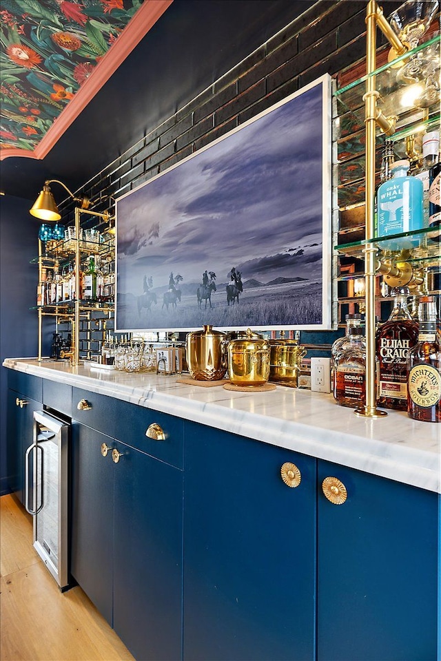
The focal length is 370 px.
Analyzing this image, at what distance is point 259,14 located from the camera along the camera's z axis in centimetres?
131

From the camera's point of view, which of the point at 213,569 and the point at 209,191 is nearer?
the point at 213,569

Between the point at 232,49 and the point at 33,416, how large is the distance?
2193 mm

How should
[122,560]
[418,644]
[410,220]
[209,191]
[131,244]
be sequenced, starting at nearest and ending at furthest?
1. [418,644]
2. [410,220]
3. [122,560]
4. [209,191]
5. [131,244]

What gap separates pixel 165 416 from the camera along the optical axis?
3.74 feet

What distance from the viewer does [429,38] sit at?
3.09 ft

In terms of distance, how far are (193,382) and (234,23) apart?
135 centimetres

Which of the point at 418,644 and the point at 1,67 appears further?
the point at 1,67

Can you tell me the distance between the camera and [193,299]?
5.79ft

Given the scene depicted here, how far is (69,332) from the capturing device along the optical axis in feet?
10.3

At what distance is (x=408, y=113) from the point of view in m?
0.96

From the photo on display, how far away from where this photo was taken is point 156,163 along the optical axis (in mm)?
2084

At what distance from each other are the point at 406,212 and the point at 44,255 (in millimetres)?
2998

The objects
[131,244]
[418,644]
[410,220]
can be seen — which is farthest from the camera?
[131,244]

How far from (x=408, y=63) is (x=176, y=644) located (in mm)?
1705

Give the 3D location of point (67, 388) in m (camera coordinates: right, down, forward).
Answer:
(-0.76, 0.29, 1.82)

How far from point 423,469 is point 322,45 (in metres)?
1.36

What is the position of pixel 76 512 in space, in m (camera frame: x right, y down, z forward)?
(-0.67, 0.85, 1.71)

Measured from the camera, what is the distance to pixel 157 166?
2.08m

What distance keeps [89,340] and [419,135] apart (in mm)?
2405

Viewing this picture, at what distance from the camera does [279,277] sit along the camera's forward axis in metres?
1.36

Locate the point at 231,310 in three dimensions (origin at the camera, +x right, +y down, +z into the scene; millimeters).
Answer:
(46, -84, 1563)

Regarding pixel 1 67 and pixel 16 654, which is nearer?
pixel 16 654
